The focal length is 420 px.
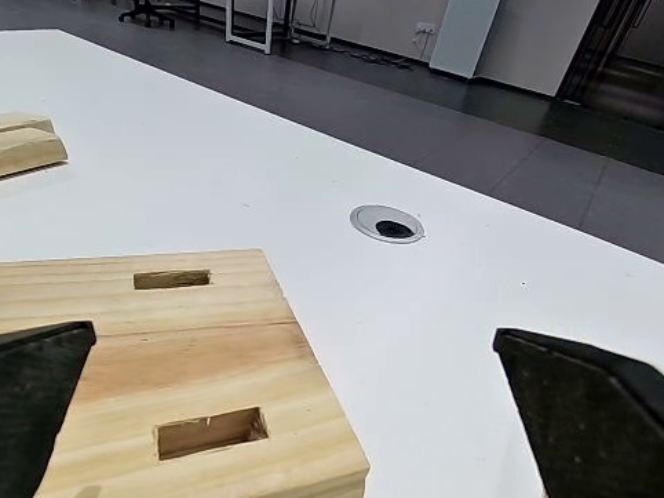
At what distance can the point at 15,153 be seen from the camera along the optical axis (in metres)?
0.289

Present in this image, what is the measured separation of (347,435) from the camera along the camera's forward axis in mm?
140

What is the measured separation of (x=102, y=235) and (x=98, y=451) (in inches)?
6.76

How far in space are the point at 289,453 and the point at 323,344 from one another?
8.3cm

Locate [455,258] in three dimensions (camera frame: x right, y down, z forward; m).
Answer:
(0.090, 0.008, 0.316)

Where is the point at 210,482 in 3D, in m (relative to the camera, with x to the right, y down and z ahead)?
(-0.037, 0.070, 0.116)

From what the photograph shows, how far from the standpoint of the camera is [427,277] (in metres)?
0.287

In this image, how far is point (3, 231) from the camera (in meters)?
0.240

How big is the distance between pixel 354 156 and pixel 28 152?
0.958 feet

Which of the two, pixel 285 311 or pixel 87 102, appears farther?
pixel 87 102

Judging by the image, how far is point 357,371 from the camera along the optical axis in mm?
198

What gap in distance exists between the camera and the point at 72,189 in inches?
11.59

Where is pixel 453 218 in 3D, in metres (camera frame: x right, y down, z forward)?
(0.103, -0.024, 0.374)

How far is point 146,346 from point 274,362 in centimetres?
5.1

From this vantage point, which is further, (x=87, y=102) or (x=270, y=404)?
(x=87, y=102)

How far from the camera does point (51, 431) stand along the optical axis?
0.240 ft

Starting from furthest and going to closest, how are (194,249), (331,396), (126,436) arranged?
(194,249), (331,396), (126,436)

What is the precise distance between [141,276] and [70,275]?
3.0 centimetres

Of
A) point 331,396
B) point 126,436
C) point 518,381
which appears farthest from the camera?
point 331,396

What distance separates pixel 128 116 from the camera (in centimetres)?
43.4

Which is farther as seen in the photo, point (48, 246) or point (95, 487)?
point (48, 246)

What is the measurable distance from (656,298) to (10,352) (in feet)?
1.275

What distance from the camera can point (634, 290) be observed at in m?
0.327
